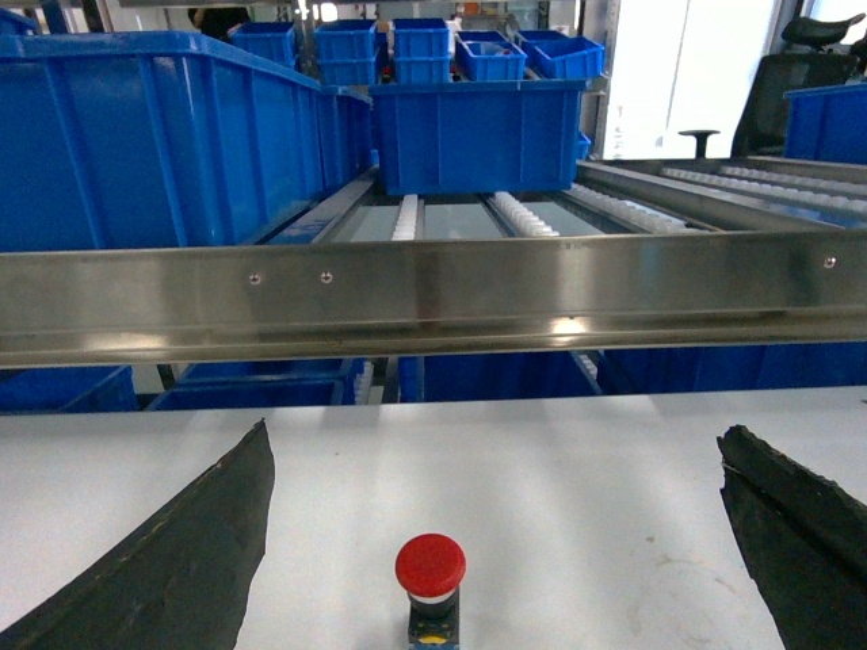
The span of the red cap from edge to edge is 37 mm.
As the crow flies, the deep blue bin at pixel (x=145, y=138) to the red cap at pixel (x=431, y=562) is 357 mm.
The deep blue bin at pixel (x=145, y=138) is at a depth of 399 mm.
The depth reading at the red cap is 293 mm.
